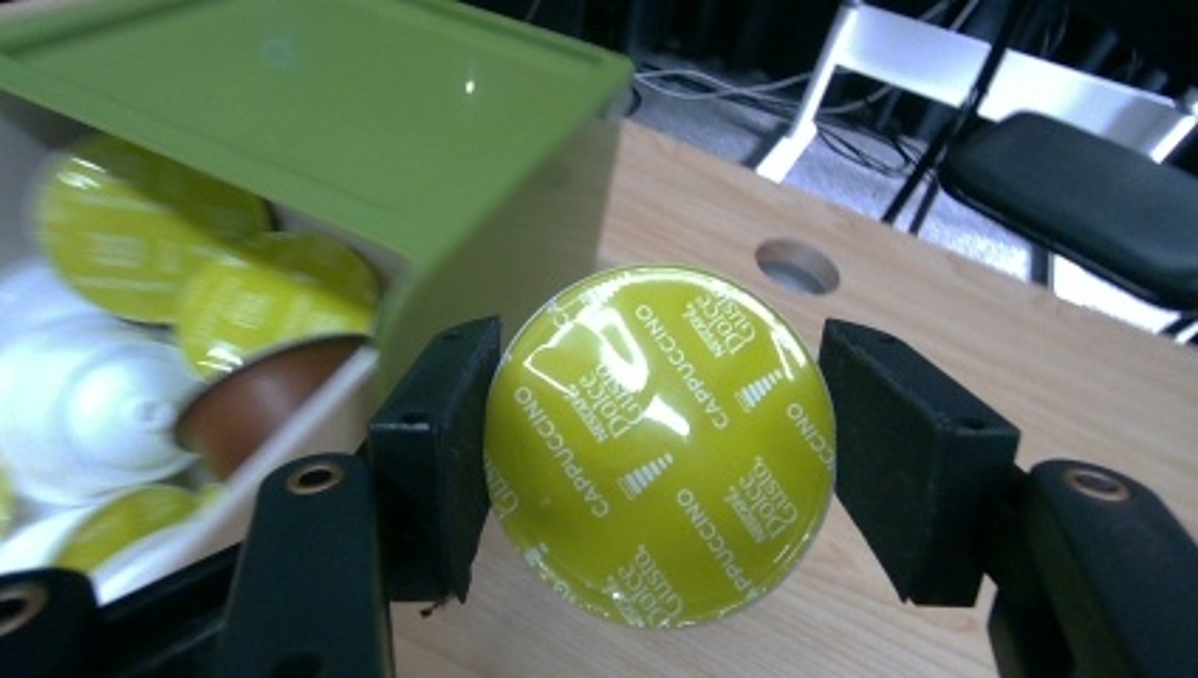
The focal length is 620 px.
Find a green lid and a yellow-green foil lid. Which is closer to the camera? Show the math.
Green lid: pixel (377, 108), depth ≈ 15.9 cm
Yellow-green foil lid: pixel (662, 436), depth ≈ 7.6 cm
Compare the depths: 7.6 < 15.9
Closer: yellow-green foil lid
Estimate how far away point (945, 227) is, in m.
1.448
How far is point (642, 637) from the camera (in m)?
0.201
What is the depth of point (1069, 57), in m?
1.582
